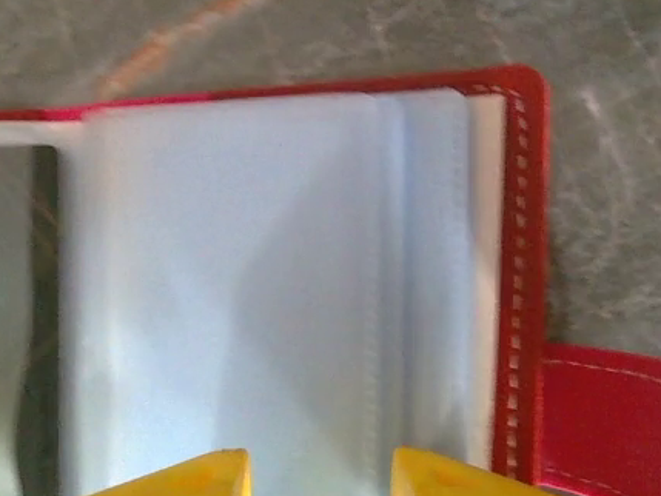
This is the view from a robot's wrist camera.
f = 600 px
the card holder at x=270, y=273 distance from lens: 99 millimetres
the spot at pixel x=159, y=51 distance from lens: 118 millimetres
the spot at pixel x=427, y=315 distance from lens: 91 millimetres
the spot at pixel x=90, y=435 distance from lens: 115 millimetres
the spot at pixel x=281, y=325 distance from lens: 98 millimetres
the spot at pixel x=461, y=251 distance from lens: 91 millimetres
